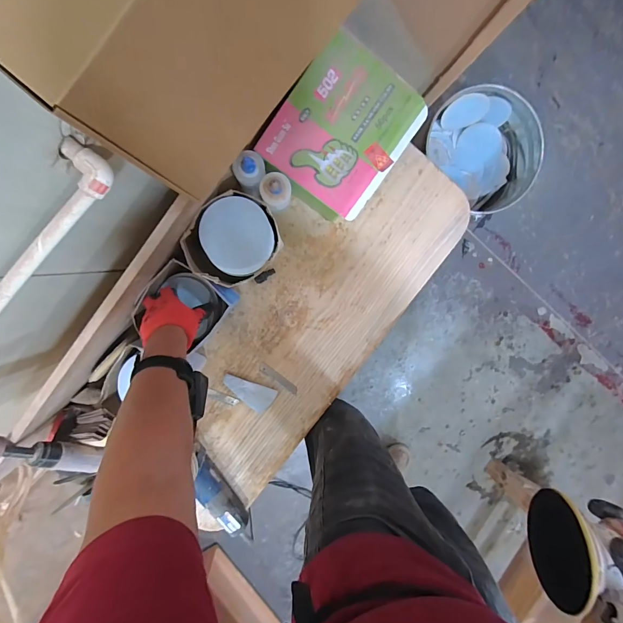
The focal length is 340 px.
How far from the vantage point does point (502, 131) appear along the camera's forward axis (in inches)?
35.87

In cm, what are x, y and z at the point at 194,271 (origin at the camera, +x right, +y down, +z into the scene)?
(-20.2, -6.9, 59.7)

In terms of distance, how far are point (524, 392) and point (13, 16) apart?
1.586m

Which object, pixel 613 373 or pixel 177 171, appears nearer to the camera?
pixel 177 171

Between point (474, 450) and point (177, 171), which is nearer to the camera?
point (177, 171)

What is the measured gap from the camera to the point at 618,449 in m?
1.380

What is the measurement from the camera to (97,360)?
24.76 inches

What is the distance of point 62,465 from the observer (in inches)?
22.65

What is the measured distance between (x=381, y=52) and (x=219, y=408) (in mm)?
805

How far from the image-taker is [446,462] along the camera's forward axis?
1347mm

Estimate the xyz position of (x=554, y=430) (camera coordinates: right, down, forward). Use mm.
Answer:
(956, 468, 1336)

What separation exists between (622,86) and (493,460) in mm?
1427

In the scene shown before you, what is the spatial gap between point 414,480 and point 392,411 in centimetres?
30.4

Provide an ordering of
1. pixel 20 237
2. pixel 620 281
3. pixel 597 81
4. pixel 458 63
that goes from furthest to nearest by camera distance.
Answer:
pixel 620 281 → pixel 597 81 → pixel 458 63 → pixel 20 237

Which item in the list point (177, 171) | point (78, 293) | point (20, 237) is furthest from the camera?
point (78, 293)

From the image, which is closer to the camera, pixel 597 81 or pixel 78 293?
pixel 78 293

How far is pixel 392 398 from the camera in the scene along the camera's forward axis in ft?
4.242

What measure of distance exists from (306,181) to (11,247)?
1.410 feet

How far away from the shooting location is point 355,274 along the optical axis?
2.425ft

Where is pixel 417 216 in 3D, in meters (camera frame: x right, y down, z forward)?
(0.229, -0.204, 0.729)

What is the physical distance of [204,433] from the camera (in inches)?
30.35

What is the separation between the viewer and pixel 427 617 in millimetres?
312

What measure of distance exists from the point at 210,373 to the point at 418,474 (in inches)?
39.93
